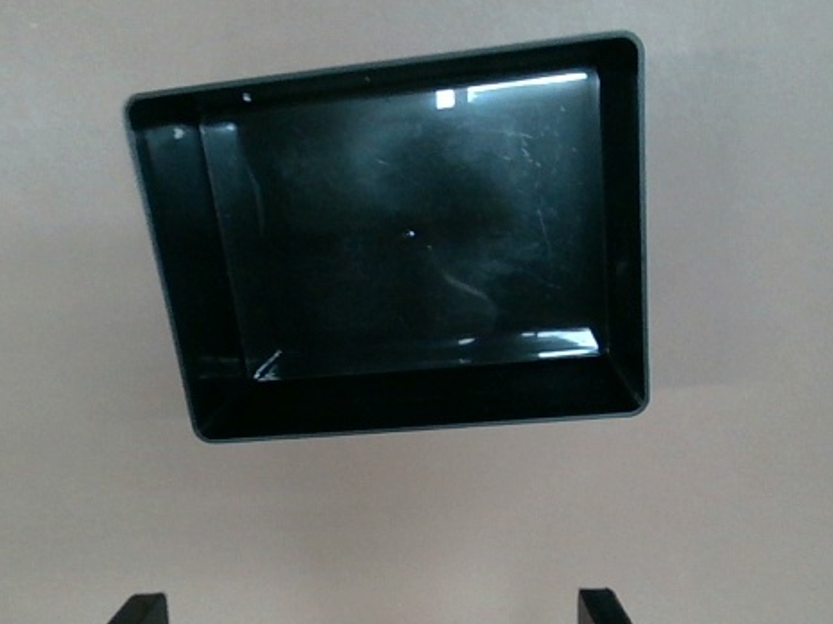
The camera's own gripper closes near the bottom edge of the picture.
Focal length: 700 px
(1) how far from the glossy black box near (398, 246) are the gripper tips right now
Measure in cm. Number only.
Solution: 40.7
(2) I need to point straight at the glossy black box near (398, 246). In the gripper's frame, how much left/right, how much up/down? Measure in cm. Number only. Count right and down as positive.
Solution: (-0.2, -9.5)
